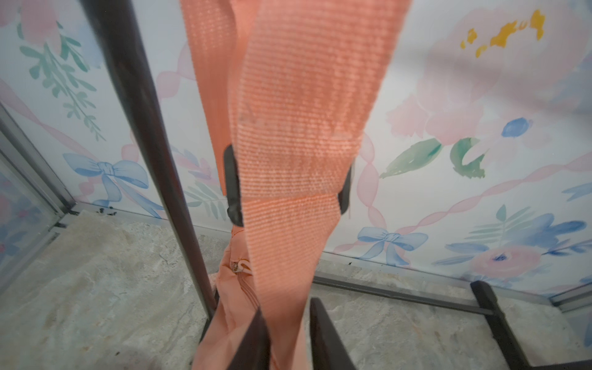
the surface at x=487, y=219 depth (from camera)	14.8 in.
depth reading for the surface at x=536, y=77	9.0 in.
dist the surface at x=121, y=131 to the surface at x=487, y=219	25.0 in.
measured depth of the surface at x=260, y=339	2.7 in.
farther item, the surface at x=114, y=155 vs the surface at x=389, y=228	The surface at x=389, y=228.
